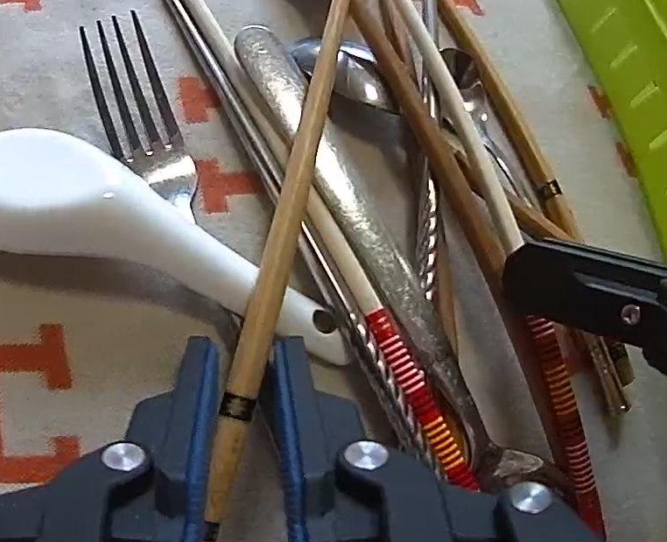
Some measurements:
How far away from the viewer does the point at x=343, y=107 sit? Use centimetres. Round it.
about 17 cm
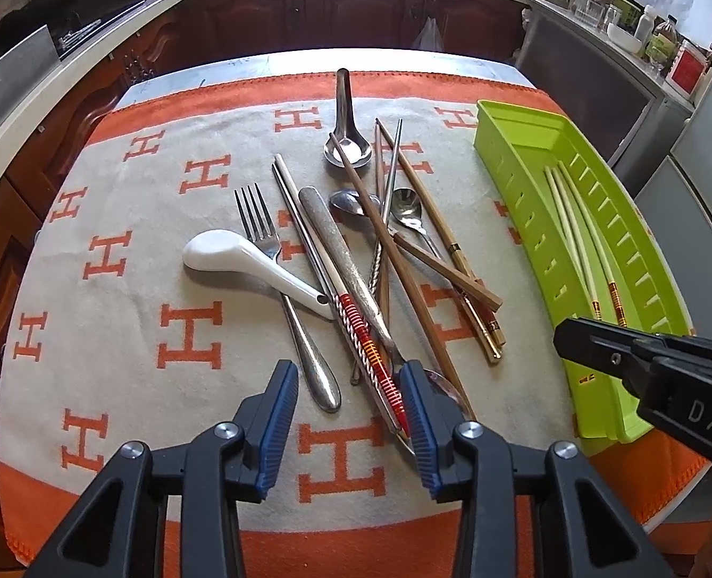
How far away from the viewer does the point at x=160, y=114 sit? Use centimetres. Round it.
about 31 cm
